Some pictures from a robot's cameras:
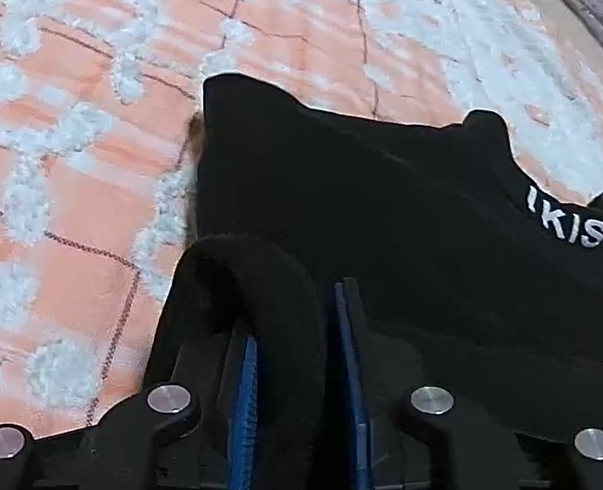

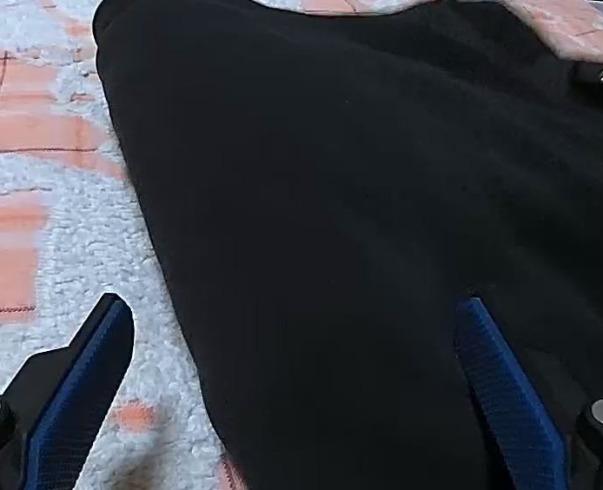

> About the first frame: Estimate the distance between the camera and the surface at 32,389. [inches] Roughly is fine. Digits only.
5
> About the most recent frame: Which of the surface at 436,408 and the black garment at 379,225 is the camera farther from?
black garment at 379,225
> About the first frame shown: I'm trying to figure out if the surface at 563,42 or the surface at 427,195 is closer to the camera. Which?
surface at 427,195
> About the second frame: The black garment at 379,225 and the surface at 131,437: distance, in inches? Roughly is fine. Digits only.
4
